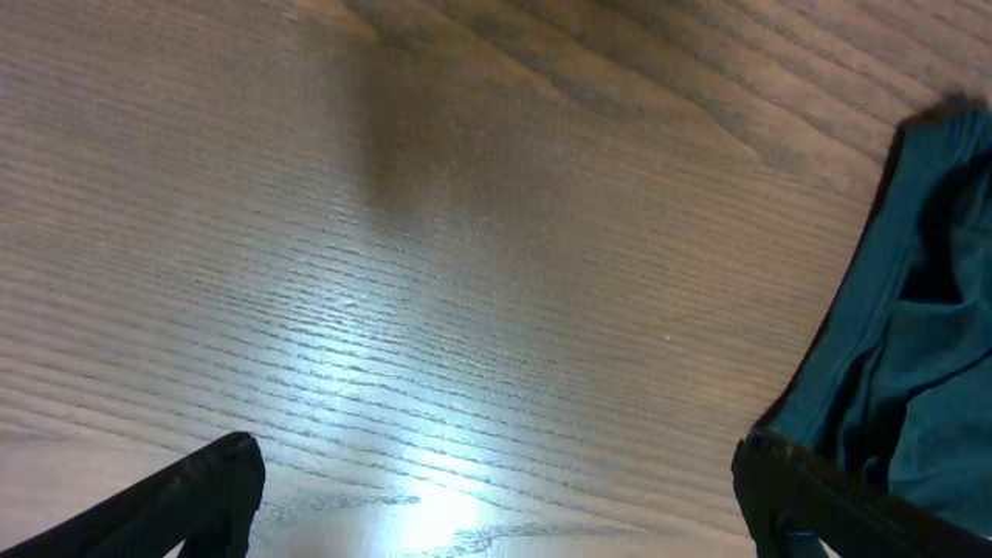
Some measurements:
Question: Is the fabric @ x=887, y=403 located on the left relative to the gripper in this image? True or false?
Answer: false

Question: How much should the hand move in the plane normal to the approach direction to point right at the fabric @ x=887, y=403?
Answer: Right by 19.3 cm and down by 9.2 cm.

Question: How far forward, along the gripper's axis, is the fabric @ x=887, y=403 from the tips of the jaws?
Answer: About 12.5 cm.

